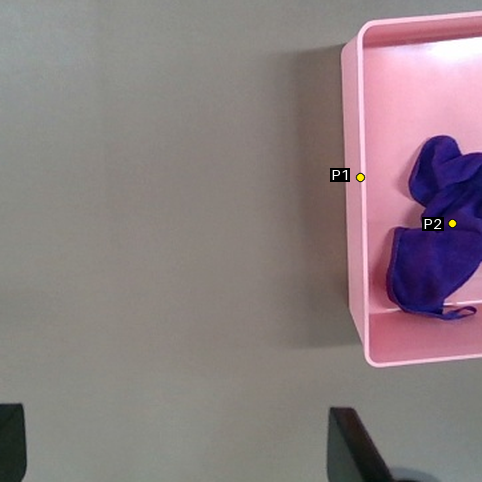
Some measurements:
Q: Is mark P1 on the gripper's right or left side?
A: The answer is right.
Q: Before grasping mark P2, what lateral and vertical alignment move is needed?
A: Adjust 10.1 inches right and 1.0 inches up.
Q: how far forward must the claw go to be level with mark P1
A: It's 12.3 inches.
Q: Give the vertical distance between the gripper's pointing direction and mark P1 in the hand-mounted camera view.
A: 2.8 inches up in the tool frame.
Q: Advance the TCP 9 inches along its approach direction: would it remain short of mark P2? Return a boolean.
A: True
